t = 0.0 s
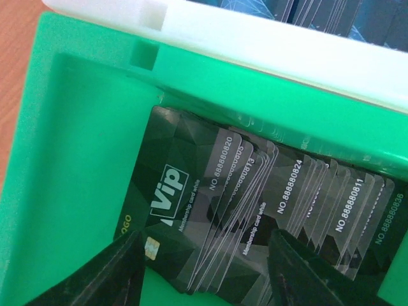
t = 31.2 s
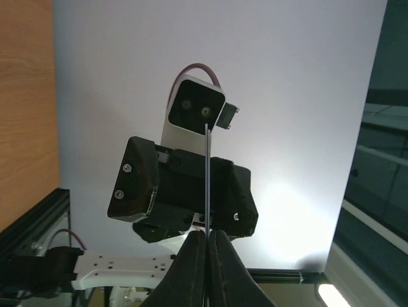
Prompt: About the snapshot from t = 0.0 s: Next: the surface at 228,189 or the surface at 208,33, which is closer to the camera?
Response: the surface at 208,33

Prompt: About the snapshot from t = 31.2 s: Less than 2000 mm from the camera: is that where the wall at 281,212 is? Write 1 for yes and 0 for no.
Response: 1

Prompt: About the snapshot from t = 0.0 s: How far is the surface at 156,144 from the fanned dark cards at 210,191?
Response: roughly 39 mm

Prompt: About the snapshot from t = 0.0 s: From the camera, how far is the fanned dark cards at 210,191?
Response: roughly 128 mm

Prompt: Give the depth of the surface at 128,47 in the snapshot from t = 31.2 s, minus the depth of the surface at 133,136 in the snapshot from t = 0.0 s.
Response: 584 mm

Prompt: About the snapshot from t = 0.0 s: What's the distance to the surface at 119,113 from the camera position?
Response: roughly 110 mm

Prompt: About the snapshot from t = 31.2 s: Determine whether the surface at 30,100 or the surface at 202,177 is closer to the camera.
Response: the surface at 202,177

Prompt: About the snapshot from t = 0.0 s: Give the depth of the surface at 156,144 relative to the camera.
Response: roughly 136 mm

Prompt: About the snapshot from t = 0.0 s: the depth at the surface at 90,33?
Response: roughly 69 mm

